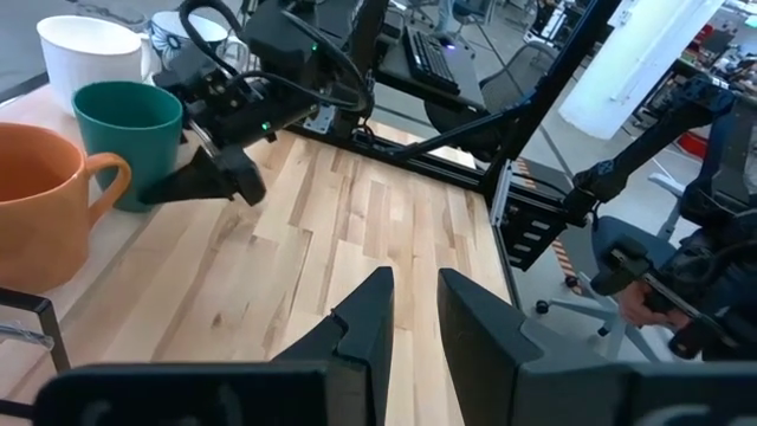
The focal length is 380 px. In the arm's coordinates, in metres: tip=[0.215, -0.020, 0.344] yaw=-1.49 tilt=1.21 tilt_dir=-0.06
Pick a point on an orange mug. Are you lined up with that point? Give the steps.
Orange mug: pixel (43, 202)
Where the gripper would land if lowered straight down: below the picture
Offset right in the picture ~ -0.185 m
Offset up in the picture ~ 0.110 m
Picture right, in the arm's axes = (cos(yaw), sin(yaw)) = (cos(-1.49), sin(-1.49)) = (0.081, -0.997)
Picture up, in the arm's axes = (-sin(yaw), cos(yaw)) = (0.997, 0.081)
Move = offset right * picture right + offset up * picture up = -0.185 * (0.081, -0.997) + 0.110 * (0.997, 0.081) = (0.095, 0.193) m
Target = tip + move = (0.215, -0.020) + (0.095, 0.193) = (0.310, 0.173) m
Length of the move = sqrt(0.095**2 + 0.193**2) = 0.215 m
Lined up (within 0.02 m)? 0.215 >= 0.02, so no
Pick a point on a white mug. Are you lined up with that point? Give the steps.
White mug: pixel (88, 53)
Where the gripper would land if lowered straight down: below the picture
Offset right in the picture ~ -0.269 m
Offset up in the picture ~ 0.320 m
Picture right, in the arm's axes = (cos(yaw), sin(yaw)) = (cos(-1.49), sin(-1.49)) = (0.081, -0.997)
Picture up, in the arm's axes = (-sin(yaw), cos(yaw)) = (0.997, 0.081)
Move = offset right * picture right + offset up * picture up = -0.269 * (0.081, -0.997) + 0.320 * (0.997, 0.081) = (0.297, 0.294) m
Target = tip + move = (0.215, -0.020) + (0.297, 0.294) = (0.512, 0.274) m
Length of the move = sqrt(0.297**2 + 0.294**2) = 0.418 m
Lined up (within 0.02 m)? 0.418 >= 0.02, so no
